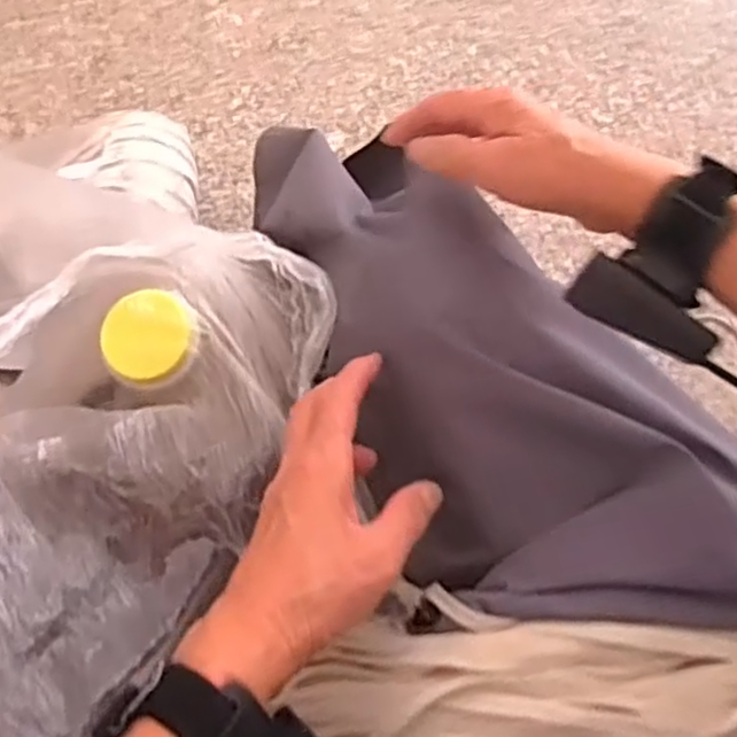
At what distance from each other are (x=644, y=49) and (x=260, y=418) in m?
0.806

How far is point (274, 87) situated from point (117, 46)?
23.0 centimetres

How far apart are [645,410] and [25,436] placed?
0.343m

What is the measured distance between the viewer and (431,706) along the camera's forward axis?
0.399 m

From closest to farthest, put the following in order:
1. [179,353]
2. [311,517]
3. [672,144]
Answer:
1. [311,517]
2. [179,353]
3. [672,144]

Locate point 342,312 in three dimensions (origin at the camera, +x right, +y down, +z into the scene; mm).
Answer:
(-18, -39, 502)

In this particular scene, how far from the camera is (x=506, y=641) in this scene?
1.320 ft

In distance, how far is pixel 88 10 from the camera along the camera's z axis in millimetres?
1002

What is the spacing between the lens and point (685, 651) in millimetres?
396

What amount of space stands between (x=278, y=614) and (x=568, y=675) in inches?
5.14

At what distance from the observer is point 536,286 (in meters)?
0.458

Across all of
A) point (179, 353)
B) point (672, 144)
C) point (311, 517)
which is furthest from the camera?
point (672, 144)

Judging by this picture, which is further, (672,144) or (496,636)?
(672,144)

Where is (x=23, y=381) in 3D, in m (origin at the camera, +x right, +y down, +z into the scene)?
(-0.242, 0.005, 0.554)

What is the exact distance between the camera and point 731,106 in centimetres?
98.3

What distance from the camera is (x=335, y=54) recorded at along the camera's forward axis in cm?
99.3

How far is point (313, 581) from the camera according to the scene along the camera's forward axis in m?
0.378

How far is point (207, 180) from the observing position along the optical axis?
959 millimetres

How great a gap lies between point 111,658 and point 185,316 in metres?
0.191

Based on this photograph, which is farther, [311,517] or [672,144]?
[672,144]

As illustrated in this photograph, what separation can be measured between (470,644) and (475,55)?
2.622 feet

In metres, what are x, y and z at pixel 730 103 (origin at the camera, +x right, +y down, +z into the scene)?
(0.455, -0.339, 0.984)

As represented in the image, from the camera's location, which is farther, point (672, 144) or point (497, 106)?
point (672, 144)
